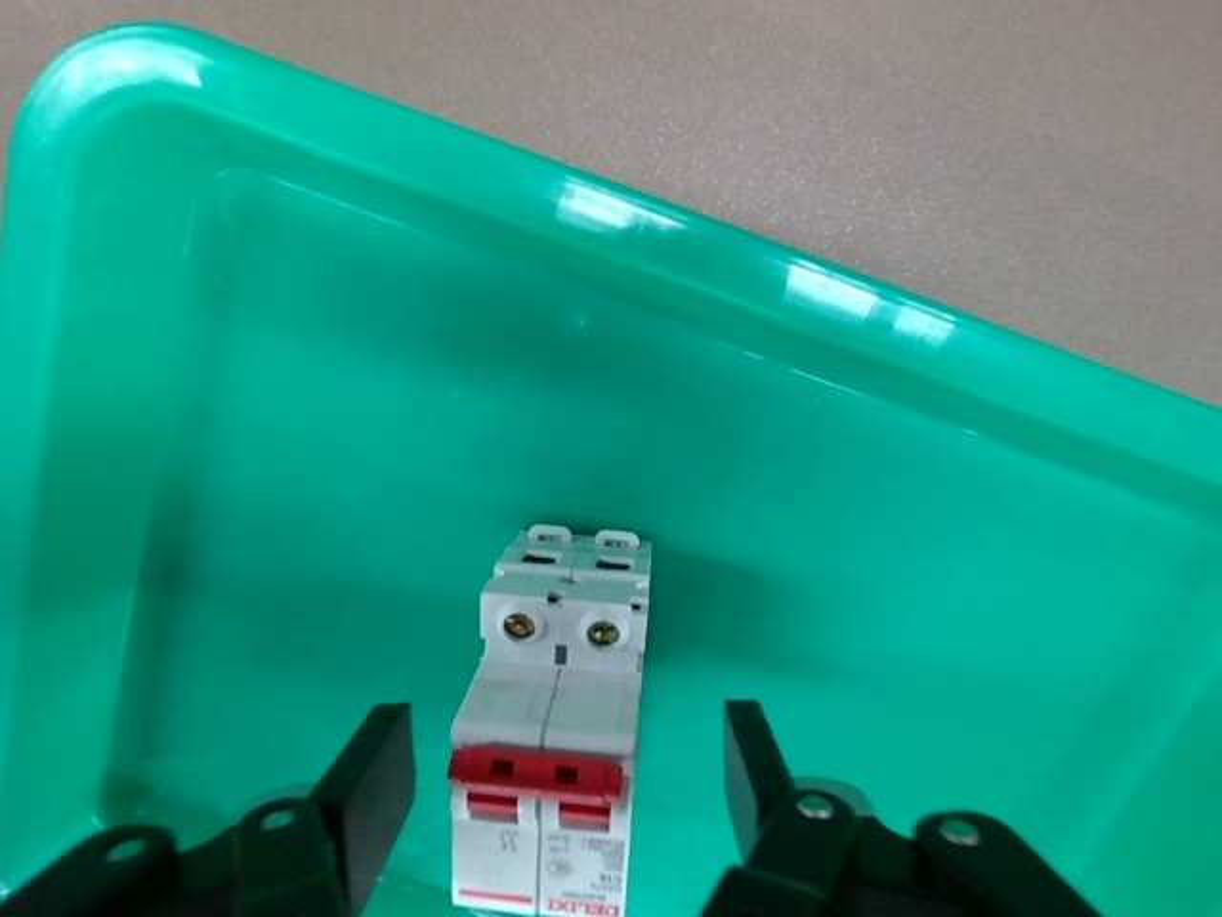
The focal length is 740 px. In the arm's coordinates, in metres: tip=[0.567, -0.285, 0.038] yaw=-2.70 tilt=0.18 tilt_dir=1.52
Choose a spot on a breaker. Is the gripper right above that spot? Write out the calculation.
Breaker: at (550, 761)
Going straight down, the gripper lands at: (566, 730)
Gap right in the picture ≈ 0.001 m
Gap up in the picture ≈ 0.015 m, after correcting for the viewing angle (in raw pixels, the point is below the landing spot)
Picture right, in the arm's axes = (cos(yaw), sin(yaw)) = (cos(-2.70), sin(-2.70)) = (-0.904, -0.427)
Picture up, in the arm's axes = (-sin(yaw), cos(yaw)) = (0.427, -0.904)
Move = gap right × picture right + gap up × picture up = 0.001 × (-0.904, -0.427) + 0.015 × (0.427, -0.904) = (0.006, -0.014) m
Goal = tip + move = (0.567, -0.285) + (0.006, -0.014) = (0.573, -0.299) m
Length of the move = √(0.006² + (-0.014)²) = 0.015 m
Lined up (within 0.02 m)? 0.015 < 0.02, so yes
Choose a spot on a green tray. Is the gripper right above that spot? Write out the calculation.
Green tray: at (289, 383)
Going straight down, the gripper lands at: (566, 730)
Gap right in the picture ≈ -0.076 m
Gap up in the picture ≈ 0.071 m
Picture right, in the arm's axes = (cos(yaw), sin(yaw)) = (cos(-2.70), sin(-2.70)) = (-0.904, -0.427)
Picture up, in the arm's axes = (-sin(yaw), cos(yaw)) = (0.427, -0.904)
Move = gap right × picture right + gap up × picture up = -0.076 × (-0.904, -0.427) + 0.071 × (0.427, -0.904) = (0.099, -0.032) m
Goal = tip + move = (0.567, -0.285) + (0.099, -0.032) = (0.666, -0.317) m
Length of the move = √(0.099² + (-0.032)²) = 0.104 m
Lined up (within 0.02 m)? 0.104 ≥ 0.02, so no
